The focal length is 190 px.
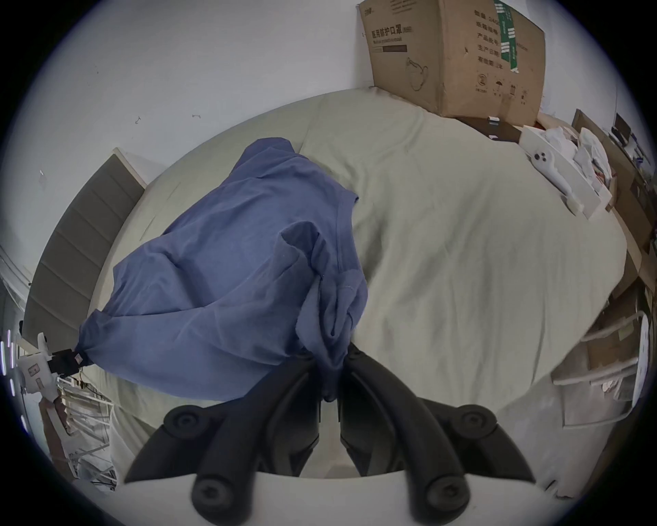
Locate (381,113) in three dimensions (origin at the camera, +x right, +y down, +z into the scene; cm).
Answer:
(14.7, -41.8, 42.6)

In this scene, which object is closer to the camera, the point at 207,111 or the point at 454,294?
the point at 454,294

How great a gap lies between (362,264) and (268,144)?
333 mm

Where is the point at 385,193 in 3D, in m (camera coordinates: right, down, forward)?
(0.079, -0.096, 0.250)

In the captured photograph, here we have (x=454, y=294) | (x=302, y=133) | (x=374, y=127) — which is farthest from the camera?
(x=302, y=133)

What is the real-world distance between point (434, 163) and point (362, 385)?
33.8 cm

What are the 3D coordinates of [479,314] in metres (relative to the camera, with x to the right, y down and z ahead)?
(0.145, 0.049, 0.146)

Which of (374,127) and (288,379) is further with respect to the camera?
(374,127)

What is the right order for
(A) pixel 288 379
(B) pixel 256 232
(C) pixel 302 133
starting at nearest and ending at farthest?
1. (A) pixel 288 379
2. (B) pixel 256 232
3. (C) pixel 302 133

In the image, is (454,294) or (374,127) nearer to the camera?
(454,294)

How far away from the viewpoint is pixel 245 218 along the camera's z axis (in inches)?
10.59

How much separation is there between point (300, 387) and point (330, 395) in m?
0.028

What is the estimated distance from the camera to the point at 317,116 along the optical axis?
0.496m

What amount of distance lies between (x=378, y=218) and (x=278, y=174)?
189 mm

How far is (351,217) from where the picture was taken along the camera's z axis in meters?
0.235

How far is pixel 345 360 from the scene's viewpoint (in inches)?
3.29

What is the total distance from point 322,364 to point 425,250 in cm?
16.5

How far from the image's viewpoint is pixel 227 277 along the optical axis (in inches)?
9.07

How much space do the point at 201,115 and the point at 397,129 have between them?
3.261 ft

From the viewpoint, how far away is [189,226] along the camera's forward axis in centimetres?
27.6

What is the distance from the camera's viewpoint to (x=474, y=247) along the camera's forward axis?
0.594 feet

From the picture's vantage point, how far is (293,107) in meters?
0.659

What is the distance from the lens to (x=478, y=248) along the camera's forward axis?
0.588 feet
